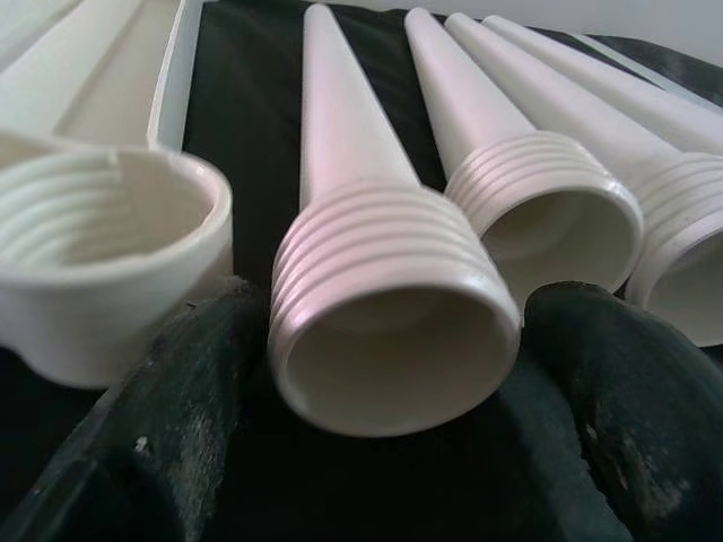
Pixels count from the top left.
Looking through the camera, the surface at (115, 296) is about 8.0 cm away.
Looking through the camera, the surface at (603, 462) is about 6.9 cm away.
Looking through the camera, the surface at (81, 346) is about 8.4 cm away.
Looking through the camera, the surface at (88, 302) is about 7.8 cm away.
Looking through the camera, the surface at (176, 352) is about 6.5 cm away.
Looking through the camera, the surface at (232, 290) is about 8.4 cm away.
